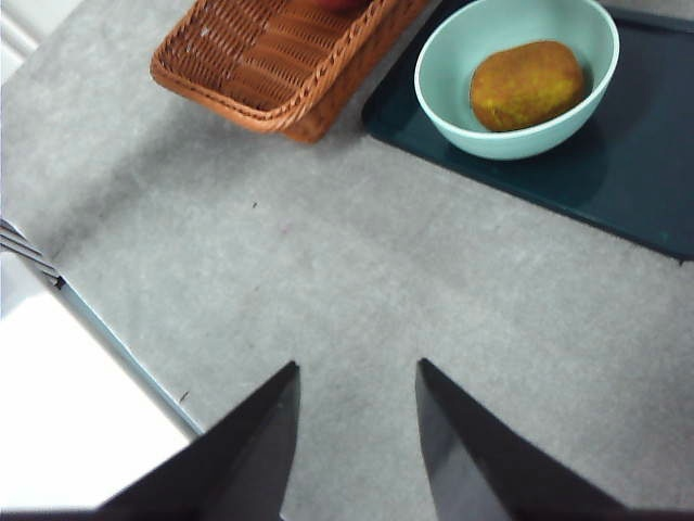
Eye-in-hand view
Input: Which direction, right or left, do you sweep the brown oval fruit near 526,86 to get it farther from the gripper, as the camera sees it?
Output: Right.
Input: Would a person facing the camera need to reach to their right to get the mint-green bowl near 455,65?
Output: No.
